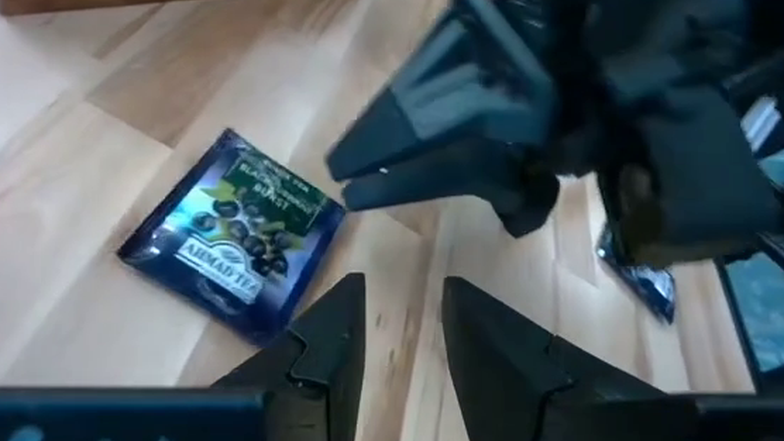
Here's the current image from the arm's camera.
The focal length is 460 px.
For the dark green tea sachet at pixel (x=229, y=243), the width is 0.064 m.
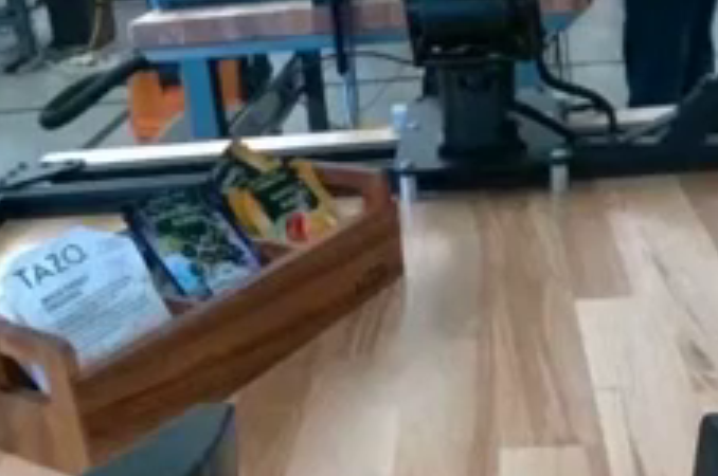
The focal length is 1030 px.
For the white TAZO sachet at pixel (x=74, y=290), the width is 0.062 m.
